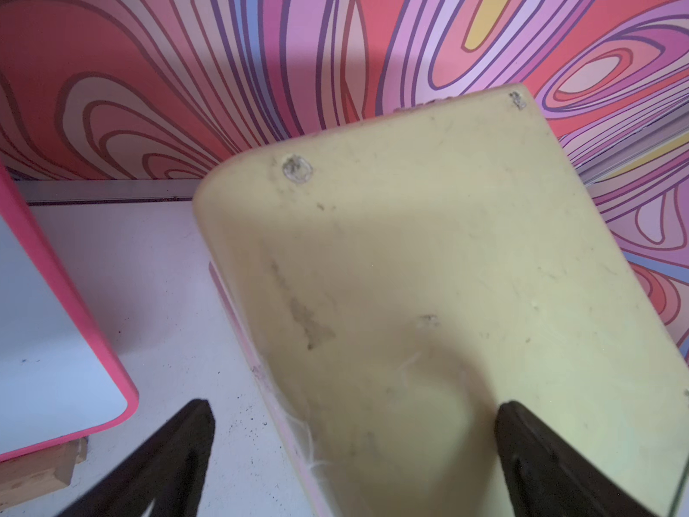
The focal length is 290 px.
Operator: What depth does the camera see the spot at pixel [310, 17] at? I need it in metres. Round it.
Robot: I'd estimate 0.21 metres.
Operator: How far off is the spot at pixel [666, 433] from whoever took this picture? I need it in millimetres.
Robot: I'd say 124 millimetres.
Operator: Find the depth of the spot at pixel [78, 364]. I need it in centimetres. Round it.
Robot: I'd estimate 16 centimetres.
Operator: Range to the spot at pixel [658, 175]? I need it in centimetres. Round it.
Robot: I'd estimate 48 centimetres.
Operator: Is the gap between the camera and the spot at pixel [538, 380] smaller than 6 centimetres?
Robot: No
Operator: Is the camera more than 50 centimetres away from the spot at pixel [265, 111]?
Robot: No
